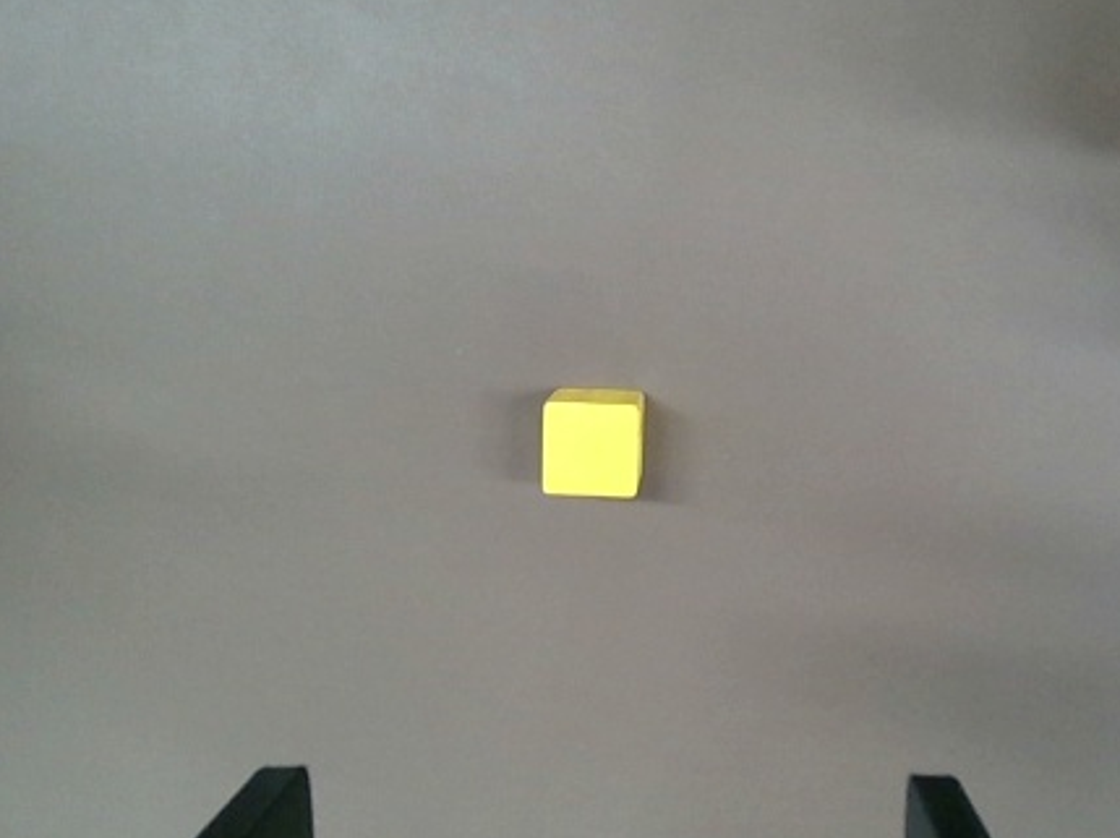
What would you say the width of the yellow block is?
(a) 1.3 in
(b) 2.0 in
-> (b) 2.0 in
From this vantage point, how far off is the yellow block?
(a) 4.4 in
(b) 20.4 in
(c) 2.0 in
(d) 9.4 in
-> (b) 20.4 in
